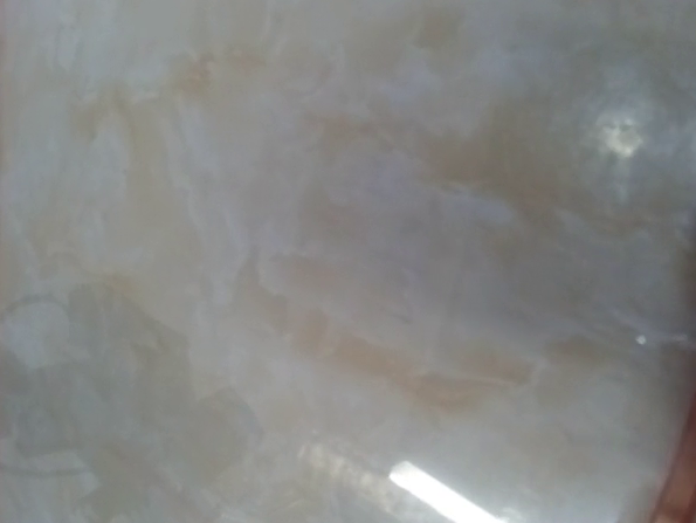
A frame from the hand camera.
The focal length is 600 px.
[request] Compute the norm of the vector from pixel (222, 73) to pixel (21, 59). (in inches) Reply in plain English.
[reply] About 4.7 inches apart.
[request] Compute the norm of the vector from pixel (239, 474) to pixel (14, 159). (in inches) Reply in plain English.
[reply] About 6.3 inches apart.
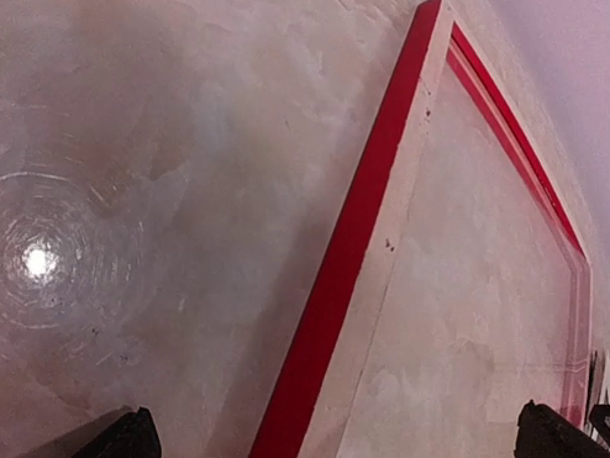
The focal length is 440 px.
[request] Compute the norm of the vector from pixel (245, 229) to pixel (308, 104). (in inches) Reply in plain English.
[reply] About 2.4 inches apart.
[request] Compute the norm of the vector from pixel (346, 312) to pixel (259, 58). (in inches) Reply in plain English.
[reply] About 3.8 inches apart.
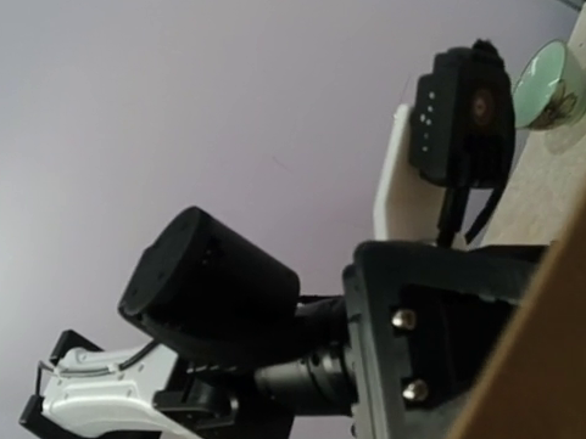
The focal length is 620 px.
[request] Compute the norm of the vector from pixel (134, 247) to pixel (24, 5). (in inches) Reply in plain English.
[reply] About 14.6 inches apart.
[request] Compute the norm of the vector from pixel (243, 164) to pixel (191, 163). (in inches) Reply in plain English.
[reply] About 2.8 inches apart.
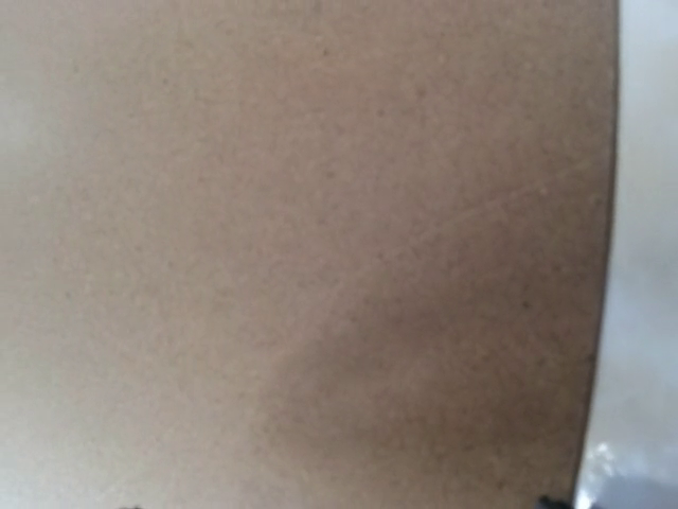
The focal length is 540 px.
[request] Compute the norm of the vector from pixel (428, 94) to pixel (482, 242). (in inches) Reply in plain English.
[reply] About 1.3 inches apart.
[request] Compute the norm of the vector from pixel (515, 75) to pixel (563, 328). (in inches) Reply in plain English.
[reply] About 2.0 inches apart.
